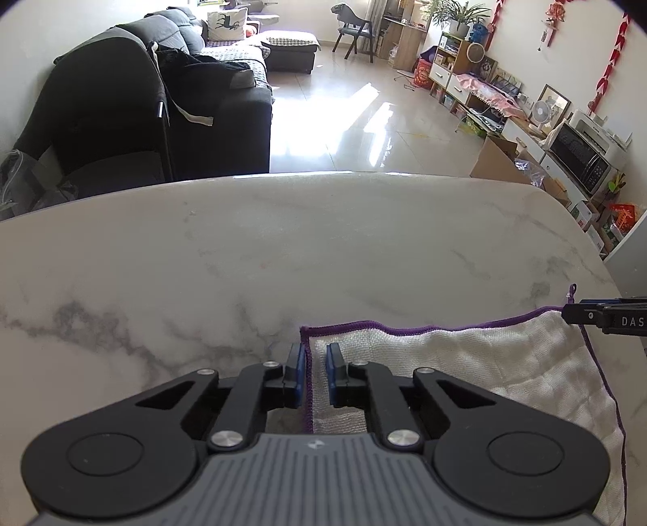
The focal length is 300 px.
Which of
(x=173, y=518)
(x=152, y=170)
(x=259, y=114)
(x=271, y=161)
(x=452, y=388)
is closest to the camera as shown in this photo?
(x=173, y=518)

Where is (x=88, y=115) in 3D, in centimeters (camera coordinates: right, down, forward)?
(-63.2, -45.6, 56.6)

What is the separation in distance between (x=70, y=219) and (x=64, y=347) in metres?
0.132

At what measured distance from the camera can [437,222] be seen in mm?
261

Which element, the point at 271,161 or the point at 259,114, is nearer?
the point at 259,114

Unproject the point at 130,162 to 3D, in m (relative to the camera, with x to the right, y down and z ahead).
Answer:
(-0.558, -0.351, 0.736)

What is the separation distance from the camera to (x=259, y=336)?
0.179 m

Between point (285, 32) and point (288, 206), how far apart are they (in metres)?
3.316

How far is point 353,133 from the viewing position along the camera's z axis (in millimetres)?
1859

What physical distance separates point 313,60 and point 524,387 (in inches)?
124.86

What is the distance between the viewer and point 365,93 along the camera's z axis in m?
2.391

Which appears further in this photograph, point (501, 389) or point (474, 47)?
point (474, 47)

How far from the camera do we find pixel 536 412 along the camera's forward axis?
0.056 m

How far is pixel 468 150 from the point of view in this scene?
6.684ft

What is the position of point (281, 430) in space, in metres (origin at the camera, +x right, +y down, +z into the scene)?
(-0.018, 0.081, 0.145)

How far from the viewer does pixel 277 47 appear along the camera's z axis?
220.2cm

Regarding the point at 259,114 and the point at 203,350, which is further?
the point at 259,114

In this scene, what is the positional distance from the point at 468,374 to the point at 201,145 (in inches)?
36.01

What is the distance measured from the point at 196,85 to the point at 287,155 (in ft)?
2.886

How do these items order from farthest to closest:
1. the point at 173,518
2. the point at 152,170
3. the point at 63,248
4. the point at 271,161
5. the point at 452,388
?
the point at 271,161 > the point at 152,170 > the point at 63,248 > the point at 452,388 > the point at 173,518

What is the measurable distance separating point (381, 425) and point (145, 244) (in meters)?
0.213

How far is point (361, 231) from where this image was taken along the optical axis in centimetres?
24.0

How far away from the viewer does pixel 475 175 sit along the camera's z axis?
169.4cm
